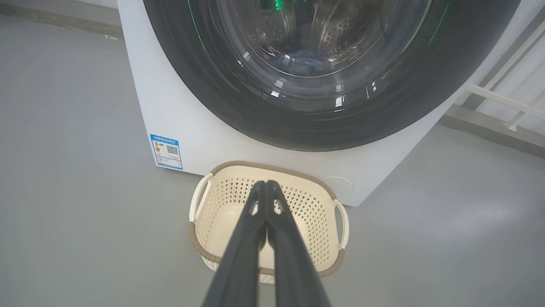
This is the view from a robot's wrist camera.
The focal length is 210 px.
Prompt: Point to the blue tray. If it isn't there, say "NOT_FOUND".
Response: NOT_FOUND

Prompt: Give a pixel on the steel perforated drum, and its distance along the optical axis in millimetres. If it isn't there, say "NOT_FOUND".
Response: (341,33), 342 mm

